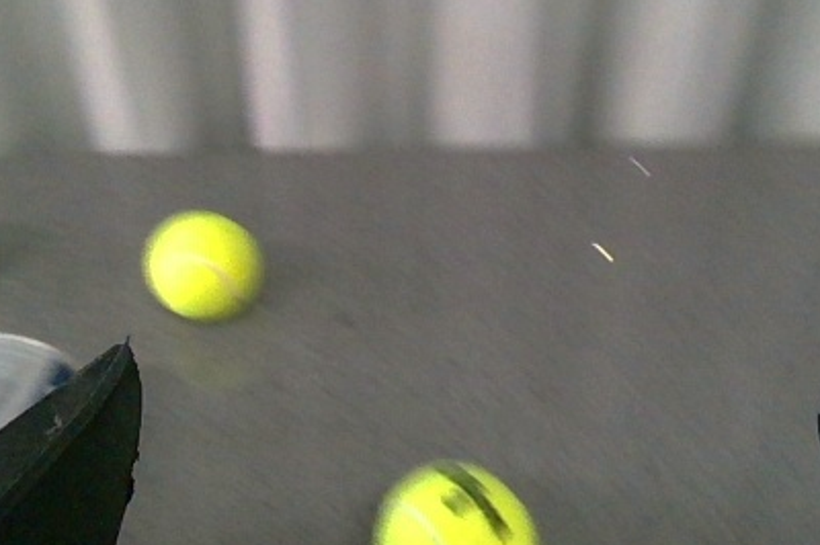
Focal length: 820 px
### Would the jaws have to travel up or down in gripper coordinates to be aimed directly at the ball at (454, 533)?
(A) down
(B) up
A

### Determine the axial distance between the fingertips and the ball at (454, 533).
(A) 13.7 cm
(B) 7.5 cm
A

